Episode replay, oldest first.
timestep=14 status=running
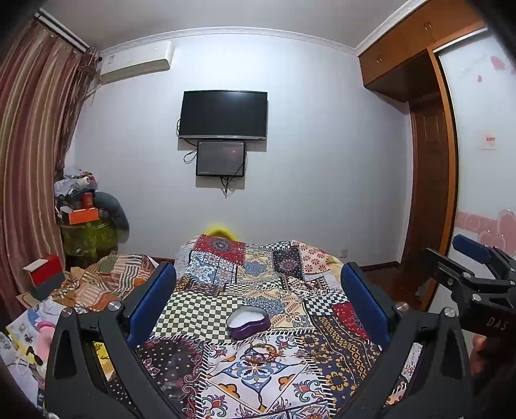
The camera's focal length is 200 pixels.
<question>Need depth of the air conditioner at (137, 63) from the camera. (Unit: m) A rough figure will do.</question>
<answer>approx. 1.2 m</answer>
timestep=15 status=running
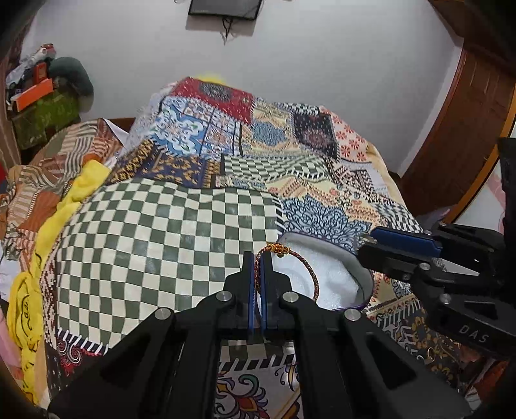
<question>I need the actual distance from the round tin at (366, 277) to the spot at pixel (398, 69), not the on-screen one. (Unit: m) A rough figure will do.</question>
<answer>approx. 1.8 m</answer>
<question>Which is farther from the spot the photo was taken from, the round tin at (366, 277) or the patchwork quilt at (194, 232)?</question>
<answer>the patchwork quilt</answer>
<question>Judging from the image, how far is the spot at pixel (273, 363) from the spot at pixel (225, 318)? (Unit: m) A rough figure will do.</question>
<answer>approx. 0.1 m</answer>
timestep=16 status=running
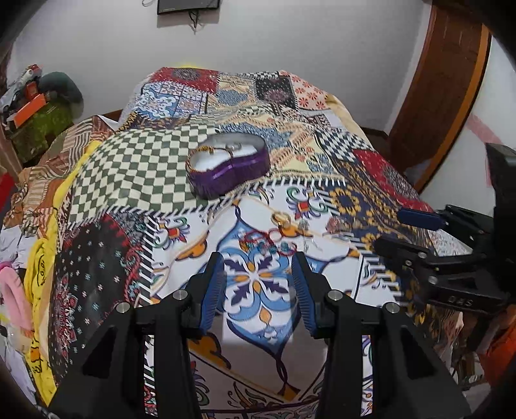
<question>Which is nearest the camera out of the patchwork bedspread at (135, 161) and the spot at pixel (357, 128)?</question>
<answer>the patchwork bedspread at (135, 161)</answer>
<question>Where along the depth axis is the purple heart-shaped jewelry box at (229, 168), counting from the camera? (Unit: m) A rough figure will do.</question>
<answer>approx. 0.2 m</answer>
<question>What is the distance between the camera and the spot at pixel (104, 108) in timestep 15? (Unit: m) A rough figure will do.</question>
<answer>approx. 1.0 m</answer>
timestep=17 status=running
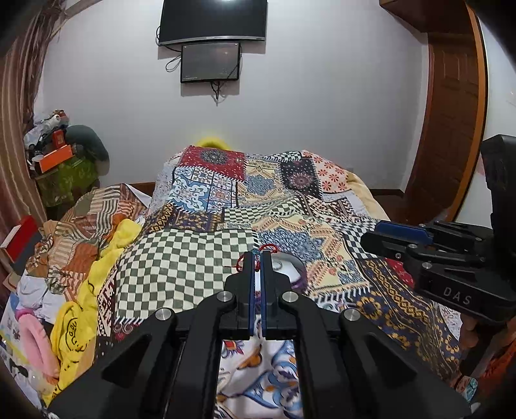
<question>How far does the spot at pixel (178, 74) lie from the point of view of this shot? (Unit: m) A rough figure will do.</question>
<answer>approx. 1.1 m</answer>
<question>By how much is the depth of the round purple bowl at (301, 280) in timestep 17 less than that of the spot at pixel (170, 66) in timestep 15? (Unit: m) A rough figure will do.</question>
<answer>0.7 m</answer>
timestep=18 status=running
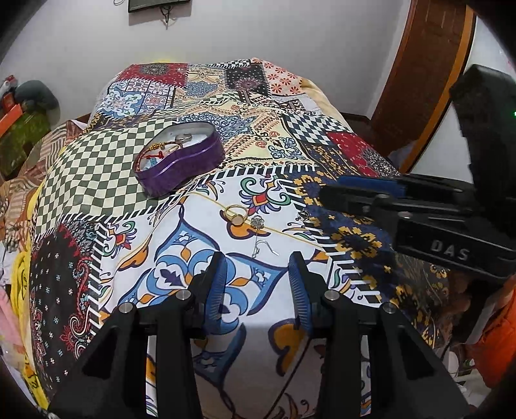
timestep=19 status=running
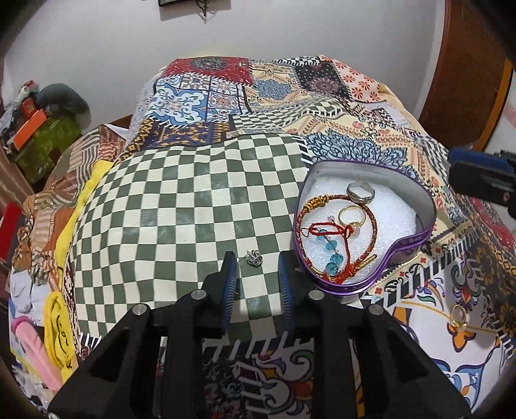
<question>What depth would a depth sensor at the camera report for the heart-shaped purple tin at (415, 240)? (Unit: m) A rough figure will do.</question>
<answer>approx. 0.1 m</answer>
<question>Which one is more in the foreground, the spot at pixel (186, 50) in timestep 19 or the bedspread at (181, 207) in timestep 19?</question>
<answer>the bedspread at (181, 207) in timestep 19</answer>
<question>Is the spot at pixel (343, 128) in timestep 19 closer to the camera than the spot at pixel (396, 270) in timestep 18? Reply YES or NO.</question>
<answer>NO</answer>
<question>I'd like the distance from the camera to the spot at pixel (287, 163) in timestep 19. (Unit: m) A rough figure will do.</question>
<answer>approx. 0.2 m</answer>
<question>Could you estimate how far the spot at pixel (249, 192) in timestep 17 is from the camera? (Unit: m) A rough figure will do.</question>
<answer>approx. 0.7 m</answer>
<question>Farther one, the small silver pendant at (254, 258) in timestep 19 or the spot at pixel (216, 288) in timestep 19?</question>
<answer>the small silver pendant at (254, 258) in timestep 19</answer>
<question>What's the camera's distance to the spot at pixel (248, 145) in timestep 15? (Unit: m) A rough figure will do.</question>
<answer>approx. 0.4 m</answer>
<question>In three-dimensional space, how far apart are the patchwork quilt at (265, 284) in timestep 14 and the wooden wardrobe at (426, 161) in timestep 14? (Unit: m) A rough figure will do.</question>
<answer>approx. 2.1 m</answer>
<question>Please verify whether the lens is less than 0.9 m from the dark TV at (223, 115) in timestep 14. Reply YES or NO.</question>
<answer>NO</answer>
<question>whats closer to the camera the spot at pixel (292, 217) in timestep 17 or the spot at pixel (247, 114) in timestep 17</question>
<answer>the spot at pixel (292, 217) in timestep 17</answer>
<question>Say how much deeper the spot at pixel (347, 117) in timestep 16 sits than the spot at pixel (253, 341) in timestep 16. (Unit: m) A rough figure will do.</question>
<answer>approx. 0.5 m</answer>
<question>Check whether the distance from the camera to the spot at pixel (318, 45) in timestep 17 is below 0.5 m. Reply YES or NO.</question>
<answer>NO</answer>
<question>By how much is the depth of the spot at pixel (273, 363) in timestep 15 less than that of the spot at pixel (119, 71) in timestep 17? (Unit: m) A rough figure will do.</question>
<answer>0.8 m</answer>
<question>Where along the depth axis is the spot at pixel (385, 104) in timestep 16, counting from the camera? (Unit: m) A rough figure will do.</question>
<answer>approx. 1.6 m</answer>
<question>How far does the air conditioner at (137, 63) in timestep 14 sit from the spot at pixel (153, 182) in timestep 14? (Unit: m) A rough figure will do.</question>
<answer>approx. 1.2 m</answer>
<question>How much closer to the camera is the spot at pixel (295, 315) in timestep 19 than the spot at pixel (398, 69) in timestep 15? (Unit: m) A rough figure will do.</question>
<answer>0.9 m</answer>
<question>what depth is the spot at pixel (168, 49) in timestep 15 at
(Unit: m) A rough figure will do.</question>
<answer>approx. 0.8 m</answer>
